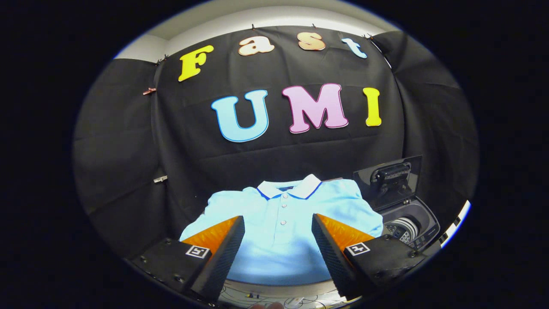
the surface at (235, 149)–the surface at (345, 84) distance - 33.2 inches.
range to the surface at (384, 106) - 28.6 inches.
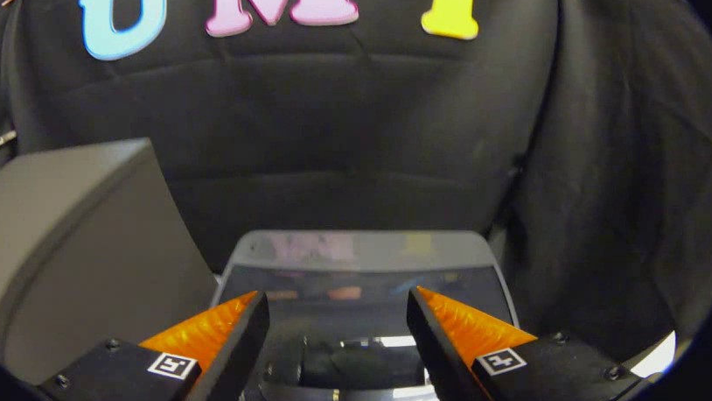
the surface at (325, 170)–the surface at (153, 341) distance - 24.6 inches.
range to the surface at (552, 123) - 23.6 inches.
